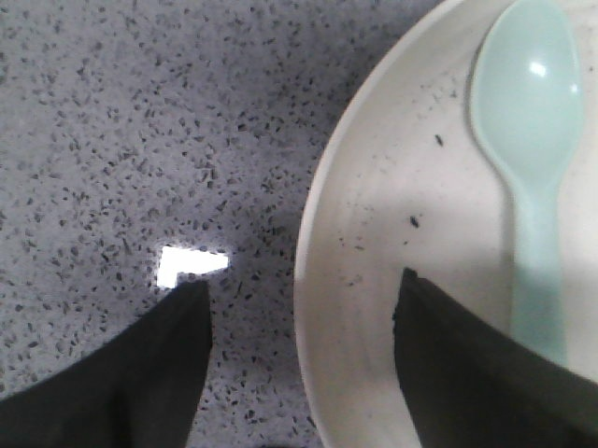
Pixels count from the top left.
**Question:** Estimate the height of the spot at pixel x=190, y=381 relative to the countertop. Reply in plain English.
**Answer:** Its height is 0.055 m.

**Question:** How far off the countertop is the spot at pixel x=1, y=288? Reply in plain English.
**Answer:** It's 0.000 m up.

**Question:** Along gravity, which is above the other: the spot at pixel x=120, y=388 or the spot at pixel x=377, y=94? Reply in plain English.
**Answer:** It's the spot at pixel x=120, y=388.

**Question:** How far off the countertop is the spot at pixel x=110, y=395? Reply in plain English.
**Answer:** It's 0.086 m up.

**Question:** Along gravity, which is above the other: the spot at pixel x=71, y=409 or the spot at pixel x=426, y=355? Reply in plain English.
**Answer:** It's the spot at pixel x=71, y=409.

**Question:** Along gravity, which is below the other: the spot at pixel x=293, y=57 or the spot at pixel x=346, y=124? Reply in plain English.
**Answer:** The spot at pixel x=293, y=57 is lower.

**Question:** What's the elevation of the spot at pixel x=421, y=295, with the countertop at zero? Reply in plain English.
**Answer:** It's 0.046 m up.

